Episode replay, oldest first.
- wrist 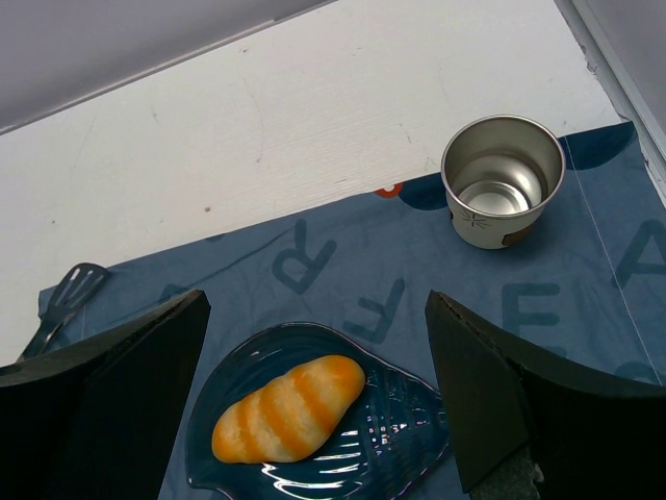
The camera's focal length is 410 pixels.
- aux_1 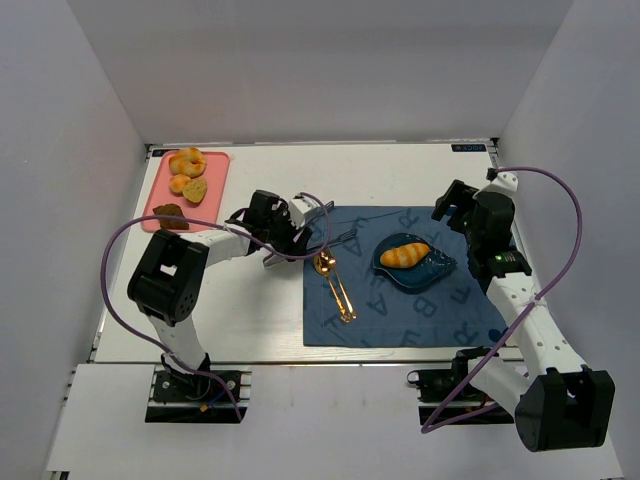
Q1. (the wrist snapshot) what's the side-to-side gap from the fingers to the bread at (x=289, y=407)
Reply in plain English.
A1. My estimate is 0.025 meters to the left.

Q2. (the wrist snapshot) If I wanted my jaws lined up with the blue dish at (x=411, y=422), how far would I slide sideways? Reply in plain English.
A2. It's 0.063 meters to the right.

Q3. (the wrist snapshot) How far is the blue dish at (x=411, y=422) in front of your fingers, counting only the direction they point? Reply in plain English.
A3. I'd say 0.011 meters.

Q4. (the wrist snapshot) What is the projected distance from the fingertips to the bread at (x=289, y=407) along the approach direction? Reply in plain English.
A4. 0.019 meters forward.

